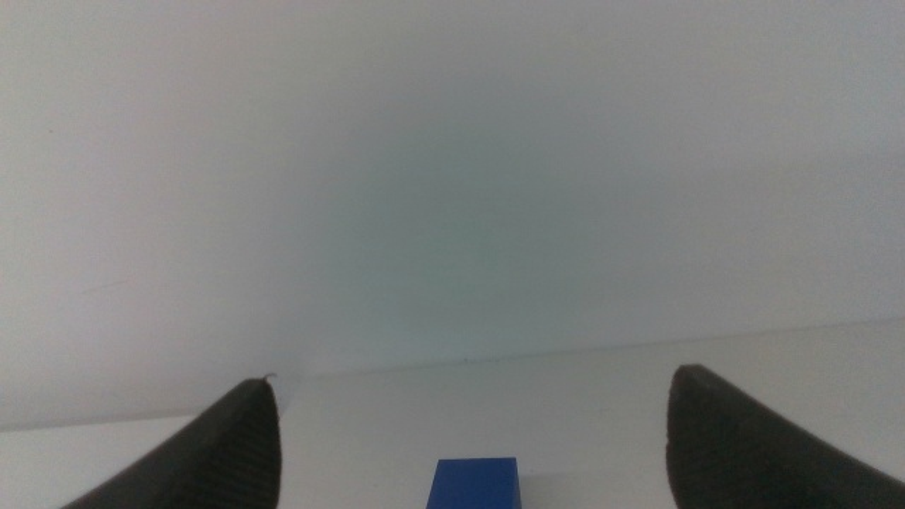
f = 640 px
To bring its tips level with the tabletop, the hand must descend 234 millimetres.
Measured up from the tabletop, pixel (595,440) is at 0 millimetres.
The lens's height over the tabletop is 298 millimetres.
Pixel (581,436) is 0 millimetres above the tabletop.
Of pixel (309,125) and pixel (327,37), pixel (309,125) is lower.
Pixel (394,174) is 202 millimetres above the tabletop.
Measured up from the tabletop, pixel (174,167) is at 234 millimetres.
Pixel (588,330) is 21 millimetres above the tabletop.
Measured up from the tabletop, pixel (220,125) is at 267 millimetres.
